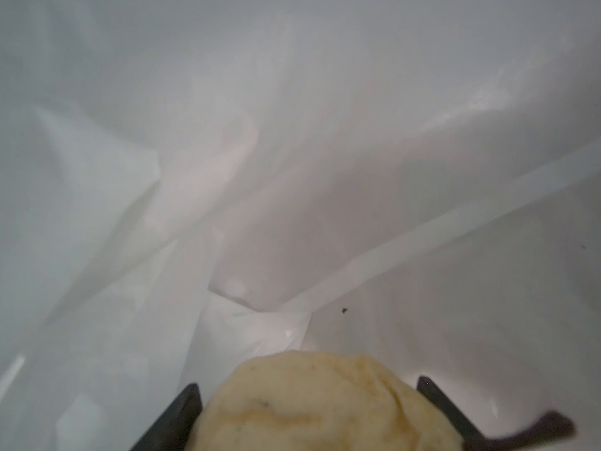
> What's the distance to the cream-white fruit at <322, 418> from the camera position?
6.8cm
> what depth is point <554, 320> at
11.6cm
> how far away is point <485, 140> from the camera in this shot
13.6cm
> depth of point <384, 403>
7.0cm
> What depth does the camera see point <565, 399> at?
11.1cm
